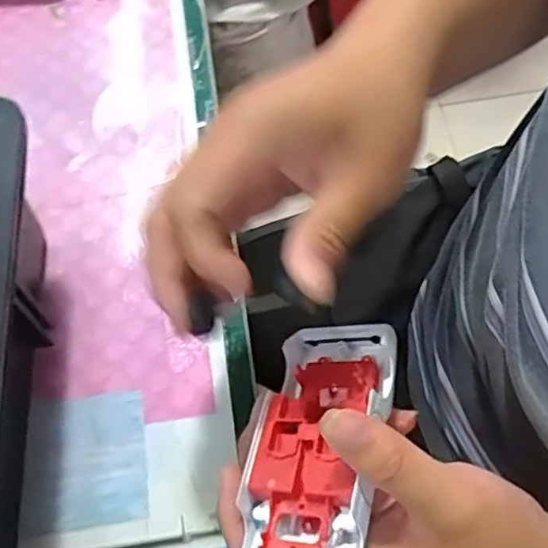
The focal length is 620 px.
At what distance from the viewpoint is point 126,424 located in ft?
1.119

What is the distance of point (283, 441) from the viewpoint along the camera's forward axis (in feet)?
0.877

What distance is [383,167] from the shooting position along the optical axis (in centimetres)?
25.3

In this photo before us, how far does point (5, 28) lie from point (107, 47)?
7.7cm

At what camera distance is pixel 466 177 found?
516 millimetres

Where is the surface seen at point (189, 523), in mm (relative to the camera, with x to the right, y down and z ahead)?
(-44, 130, 319)

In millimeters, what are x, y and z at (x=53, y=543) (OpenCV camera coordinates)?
(-113, 139, 315)

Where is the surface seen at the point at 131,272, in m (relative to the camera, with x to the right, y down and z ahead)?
(-0.086, 0.000, 0.380)

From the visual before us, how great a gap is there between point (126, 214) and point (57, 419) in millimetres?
132

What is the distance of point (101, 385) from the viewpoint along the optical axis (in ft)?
1.154

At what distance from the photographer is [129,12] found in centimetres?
47.1

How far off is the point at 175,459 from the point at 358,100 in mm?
208

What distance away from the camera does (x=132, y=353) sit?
35.9 centimetres

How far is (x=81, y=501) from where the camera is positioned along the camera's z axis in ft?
1.062

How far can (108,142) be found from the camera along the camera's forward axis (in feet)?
1.383

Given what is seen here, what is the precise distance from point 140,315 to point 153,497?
0.104 metres

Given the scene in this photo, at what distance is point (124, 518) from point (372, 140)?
0.226m

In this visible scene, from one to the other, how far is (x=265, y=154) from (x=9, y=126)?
5.90 inches
